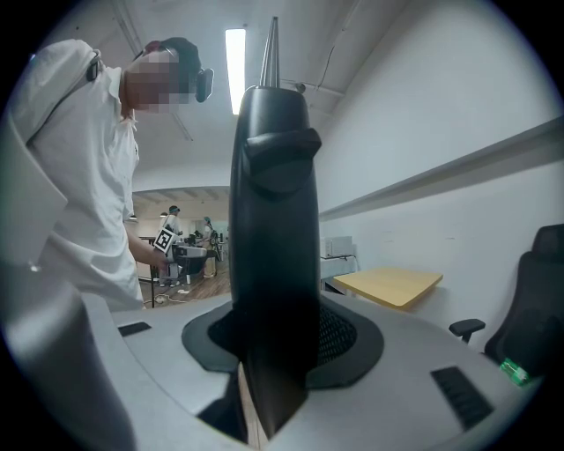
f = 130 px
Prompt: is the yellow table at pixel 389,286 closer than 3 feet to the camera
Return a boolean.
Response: true

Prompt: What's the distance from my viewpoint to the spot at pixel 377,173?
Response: about 3.8 feet

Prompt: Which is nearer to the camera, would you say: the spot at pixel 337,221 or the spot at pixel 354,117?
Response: the spot at pixel 354,117

